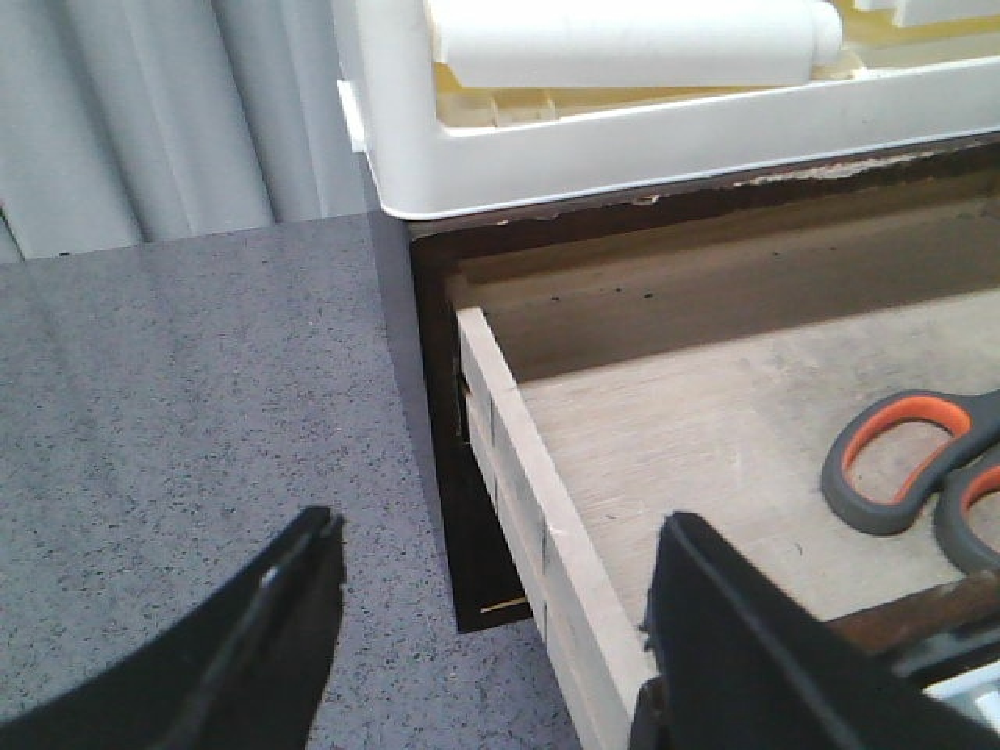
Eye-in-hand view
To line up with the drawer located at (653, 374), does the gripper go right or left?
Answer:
right
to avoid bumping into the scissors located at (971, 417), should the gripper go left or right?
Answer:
left
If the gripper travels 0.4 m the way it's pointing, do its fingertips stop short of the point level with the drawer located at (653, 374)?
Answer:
no
